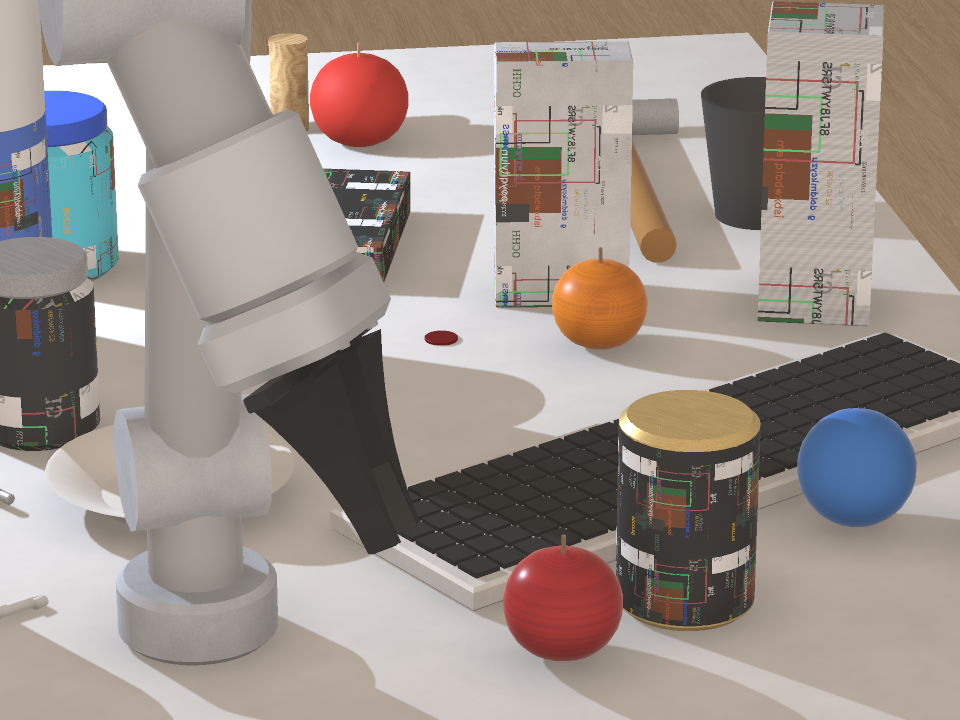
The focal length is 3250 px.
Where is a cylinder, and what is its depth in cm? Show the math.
Pixel: (289, 75)
Endpoints: (270, 83), (307, 82)
Span in the image = sqrt((307 - 270)^2 + (83 - 82)^2) = 37 px
True span: about 2.8 cm
Depth = focal length * true span / span in the image = 3250 * 2.8 / 37 = 245.9 cm
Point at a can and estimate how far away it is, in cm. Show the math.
Pixel: (687, 509)
Endpoints: (685, 630), (690, 390)
Span in the image = sqrt((690 - 685)^2 + (630 - 390)^2) = 240 px
True span: about 12.7 cm
Depth = focal length * true span / span in the image = 3250 * 12.7 / 240 = 172.0 cm
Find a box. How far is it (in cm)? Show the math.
Pixel: (820, 162)
Endpoints: (763, 160), (876, 165)
Span in the image = sqrt((876 - 763)^2 + (165 - 160)^2) = 113 px
True span: about 7.2 cm
Depth = focal length * true span / span in the image = 3250 * 7.2 / 113 = 207.1 cm
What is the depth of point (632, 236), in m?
2.261
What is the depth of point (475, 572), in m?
1.735
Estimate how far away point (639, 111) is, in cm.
245.1
